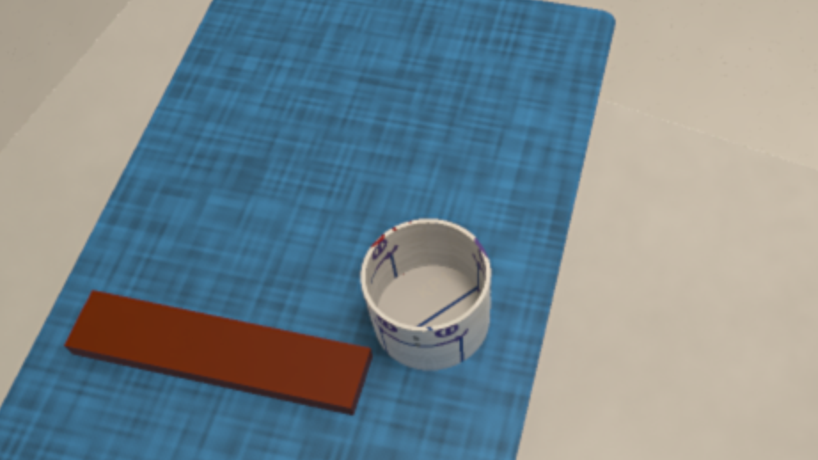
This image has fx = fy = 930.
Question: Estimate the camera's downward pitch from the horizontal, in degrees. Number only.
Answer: 56

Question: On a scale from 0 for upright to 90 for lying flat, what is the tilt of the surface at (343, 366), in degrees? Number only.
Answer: 90

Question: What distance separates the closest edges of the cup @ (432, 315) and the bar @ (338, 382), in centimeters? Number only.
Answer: 0.6

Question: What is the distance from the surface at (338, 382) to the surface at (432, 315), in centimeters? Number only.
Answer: 5.2

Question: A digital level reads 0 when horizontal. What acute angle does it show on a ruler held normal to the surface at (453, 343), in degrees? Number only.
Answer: 1

